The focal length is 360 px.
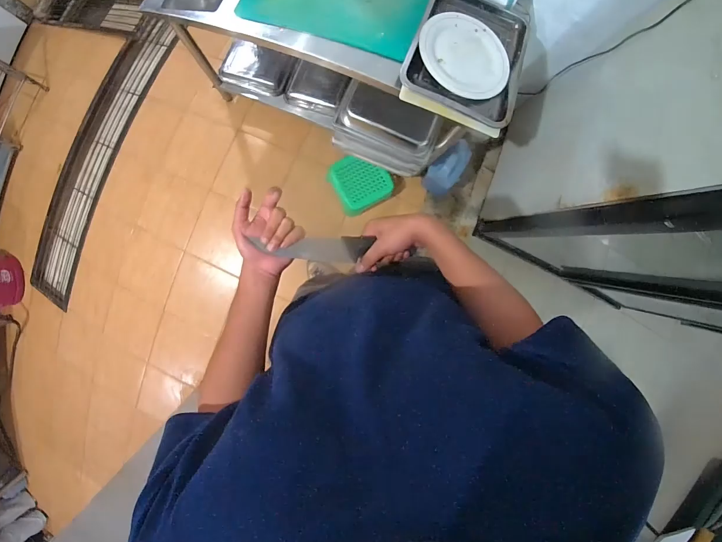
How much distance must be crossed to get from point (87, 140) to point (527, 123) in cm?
200.3

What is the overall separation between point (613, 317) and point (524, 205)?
0.951 meters

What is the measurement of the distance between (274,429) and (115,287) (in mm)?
1568

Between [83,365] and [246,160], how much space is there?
1.382 metres

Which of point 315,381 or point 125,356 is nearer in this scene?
point 315,381

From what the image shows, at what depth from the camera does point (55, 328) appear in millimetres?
1344

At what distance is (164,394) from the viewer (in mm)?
1546

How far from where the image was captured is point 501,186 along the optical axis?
124.8cm

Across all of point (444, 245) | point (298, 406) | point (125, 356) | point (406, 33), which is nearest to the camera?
point (298, 406)

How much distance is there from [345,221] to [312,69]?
0.617 m

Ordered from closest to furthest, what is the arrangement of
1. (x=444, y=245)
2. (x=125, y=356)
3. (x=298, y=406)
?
(x=298, y=406)
(x=444, y=245)
(x=125, y=356)

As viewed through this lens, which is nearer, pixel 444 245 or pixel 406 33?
pixel 444 245

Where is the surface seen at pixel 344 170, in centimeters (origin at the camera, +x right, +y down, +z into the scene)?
(-6.0, -38.1, 133.5)

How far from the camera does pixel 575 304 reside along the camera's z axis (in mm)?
1549

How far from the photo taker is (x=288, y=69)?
3.860 feet

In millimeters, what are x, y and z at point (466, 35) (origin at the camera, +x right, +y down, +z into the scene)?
(256, -536, 678)

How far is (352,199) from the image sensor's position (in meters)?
1.368

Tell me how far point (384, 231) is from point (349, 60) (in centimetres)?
230.3

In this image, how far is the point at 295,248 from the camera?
555mm

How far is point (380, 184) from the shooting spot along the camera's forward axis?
1.368 metres

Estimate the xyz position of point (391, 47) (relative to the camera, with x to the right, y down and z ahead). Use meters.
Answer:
(0.074, -0.489, 0.682)

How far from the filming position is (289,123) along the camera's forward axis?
140.5 centimetres

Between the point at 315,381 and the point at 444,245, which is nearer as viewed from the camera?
the point at 315,381
